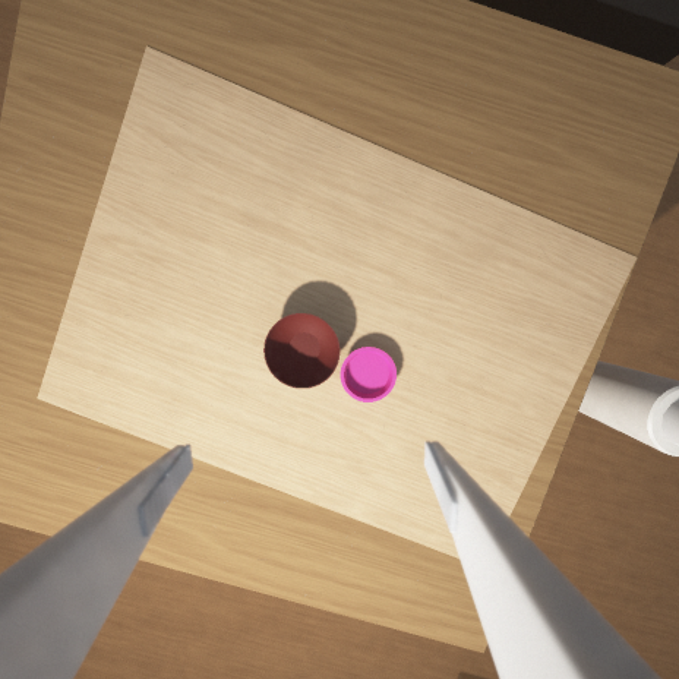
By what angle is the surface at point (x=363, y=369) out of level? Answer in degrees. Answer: about 0 degrees
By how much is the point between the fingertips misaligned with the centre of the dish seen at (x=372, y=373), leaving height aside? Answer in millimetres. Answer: about 60 mm
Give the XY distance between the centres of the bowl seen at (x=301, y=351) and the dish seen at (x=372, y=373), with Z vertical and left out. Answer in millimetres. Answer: about 83 mm
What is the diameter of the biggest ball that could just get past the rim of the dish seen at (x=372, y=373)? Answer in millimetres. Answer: about 58 mm
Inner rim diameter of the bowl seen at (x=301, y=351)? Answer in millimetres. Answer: about 84 mm
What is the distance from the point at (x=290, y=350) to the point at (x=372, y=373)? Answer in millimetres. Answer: about 104 mm
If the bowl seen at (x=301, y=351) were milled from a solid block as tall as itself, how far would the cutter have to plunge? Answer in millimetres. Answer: about 33 mm
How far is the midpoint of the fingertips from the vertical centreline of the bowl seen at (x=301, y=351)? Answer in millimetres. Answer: about 40 mm
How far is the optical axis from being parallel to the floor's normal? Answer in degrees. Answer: about 6 degrees
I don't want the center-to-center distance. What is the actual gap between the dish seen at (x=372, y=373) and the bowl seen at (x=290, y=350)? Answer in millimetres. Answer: about 12 mm
